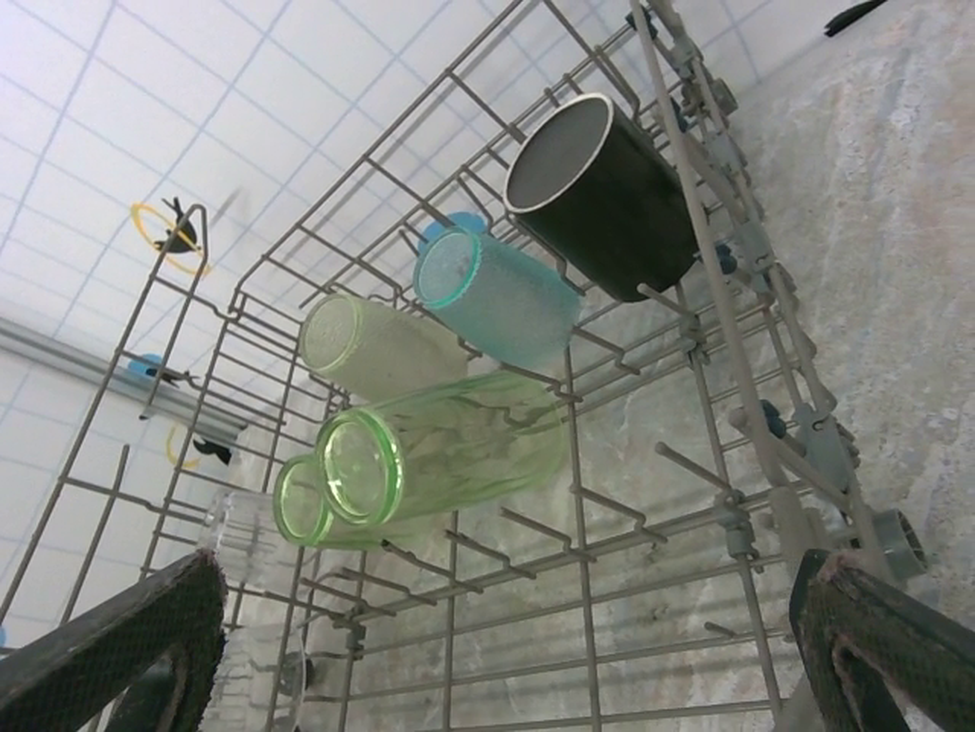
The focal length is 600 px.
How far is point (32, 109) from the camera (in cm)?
53.2
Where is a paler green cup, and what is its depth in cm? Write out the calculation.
Location: (482, 438)
Opposite edges: (429, 390), (459, 506)
Span in the image = sqrt((459 - 429)^2 + (506 - 390)^2) = 120 px
Physical span ≈ 6.7 cm
Depth = focal length * physical span / span in the image = 600 * 6.7 / 120 = 33.5 cm
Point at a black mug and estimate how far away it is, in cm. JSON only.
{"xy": [590, 189], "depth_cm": 30.6}
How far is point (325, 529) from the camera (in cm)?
39.7
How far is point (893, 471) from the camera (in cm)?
26.9
